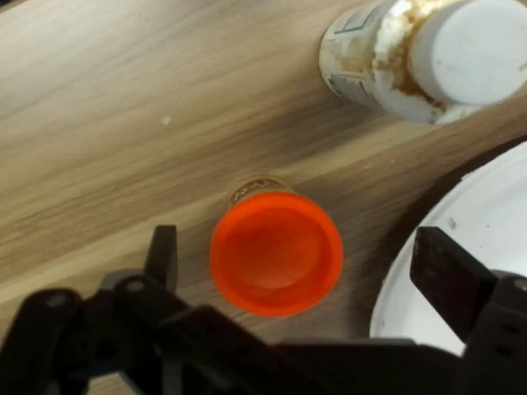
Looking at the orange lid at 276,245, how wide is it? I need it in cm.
5.0

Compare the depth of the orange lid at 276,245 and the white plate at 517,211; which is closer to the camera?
orange lid

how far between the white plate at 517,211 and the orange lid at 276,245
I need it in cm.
13.5

